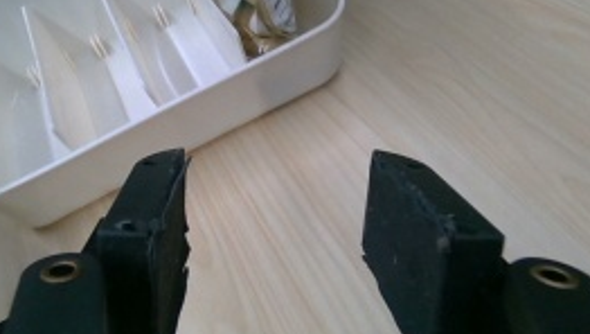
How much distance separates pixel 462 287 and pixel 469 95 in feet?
0.718

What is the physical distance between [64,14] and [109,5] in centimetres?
4.7

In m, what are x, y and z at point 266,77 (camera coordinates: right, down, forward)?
(-0.016, -0.047, 0.257)

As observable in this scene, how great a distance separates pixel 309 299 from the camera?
22.6 cm

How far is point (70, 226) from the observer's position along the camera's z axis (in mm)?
268

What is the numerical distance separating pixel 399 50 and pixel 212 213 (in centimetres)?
15.0

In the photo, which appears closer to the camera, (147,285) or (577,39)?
(147,285)

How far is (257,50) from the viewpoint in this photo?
264 mm

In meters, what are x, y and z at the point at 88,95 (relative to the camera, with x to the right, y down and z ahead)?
(-0.142, -0.049, 0.320)

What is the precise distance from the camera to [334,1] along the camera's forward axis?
267 mm

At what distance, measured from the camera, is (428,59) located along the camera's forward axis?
11.68 inches

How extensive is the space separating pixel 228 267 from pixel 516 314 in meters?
0.185

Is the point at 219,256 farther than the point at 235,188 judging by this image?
No

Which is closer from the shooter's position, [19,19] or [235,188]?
[235,188]

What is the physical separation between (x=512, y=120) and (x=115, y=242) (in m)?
0.240

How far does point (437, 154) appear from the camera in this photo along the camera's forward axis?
0.259 meters

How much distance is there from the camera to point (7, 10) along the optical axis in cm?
29.0

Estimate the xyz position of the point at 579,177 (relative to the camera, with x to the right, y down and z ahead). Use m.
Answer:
(0.128, 0.004, 0.241)

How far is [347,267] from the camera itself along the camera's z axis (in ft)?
0.759

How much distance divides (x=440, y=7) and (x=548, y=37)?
6.4 centimetres

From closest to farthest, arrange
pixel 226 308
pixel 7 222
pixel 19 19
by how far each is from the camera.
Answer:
1. pixel 226 308
2. pixel 7 222
3. pixel 19 19

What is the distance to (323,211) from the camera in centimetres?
25.0

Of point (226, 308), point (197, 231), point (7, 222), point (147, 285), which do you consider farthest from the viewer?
point (7, 222)
